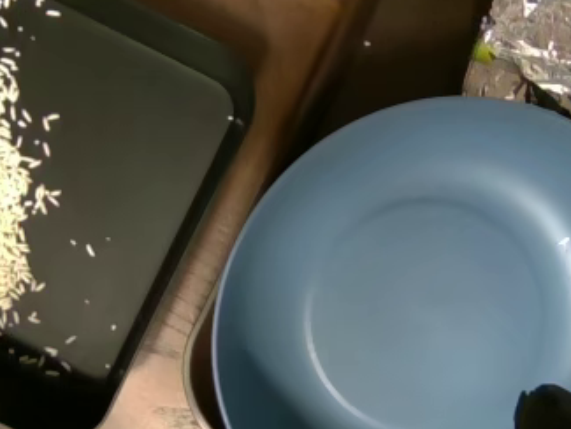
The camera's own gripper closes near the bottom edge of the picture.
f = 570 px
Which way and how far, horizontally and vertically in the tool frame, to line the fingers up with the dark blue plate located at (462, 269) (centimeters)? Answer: 10.3 to the right and 7.2 down
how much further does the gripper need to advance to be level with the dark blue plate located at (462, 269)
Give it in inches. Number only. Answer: 6.6
